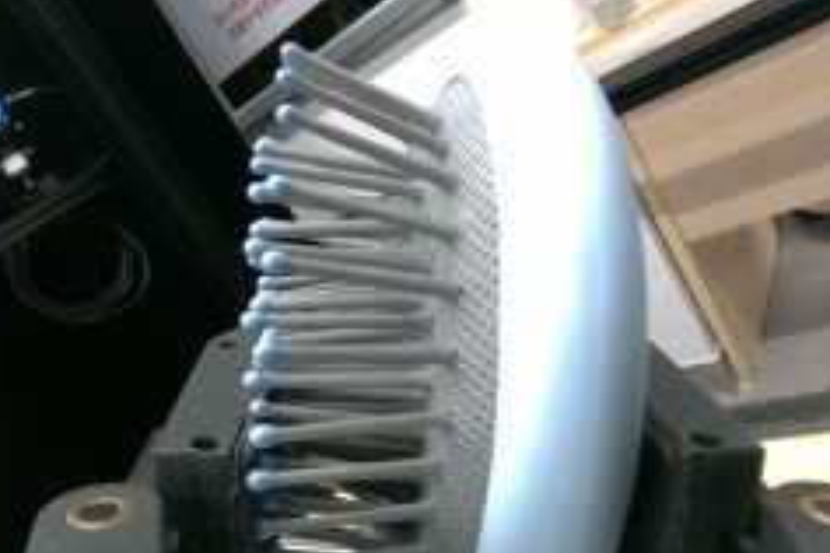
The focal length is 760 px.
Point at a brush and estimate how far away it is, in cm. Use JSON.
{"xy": [446, 313], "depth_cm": 8.2}
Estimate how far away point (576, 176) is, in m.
0.07
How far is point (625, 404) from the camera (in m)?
0.07
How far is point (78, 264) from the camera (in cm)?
150.0
